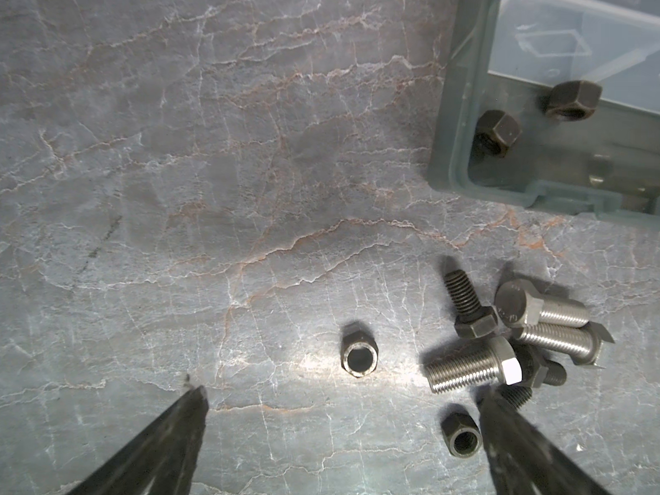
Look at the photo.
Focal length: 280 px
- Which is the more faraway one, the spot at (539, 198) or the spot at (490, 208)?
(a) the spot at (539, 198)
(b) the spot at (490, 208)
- (b) the spot at (490, 208)
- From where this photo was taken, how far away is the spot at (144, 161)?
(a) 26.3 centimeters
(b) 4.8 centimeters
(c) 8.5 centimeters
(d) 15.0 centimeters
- (d) 15.0 centimeters
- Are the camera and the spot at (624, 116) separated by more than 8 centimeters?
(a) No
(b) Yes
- (b) Yes
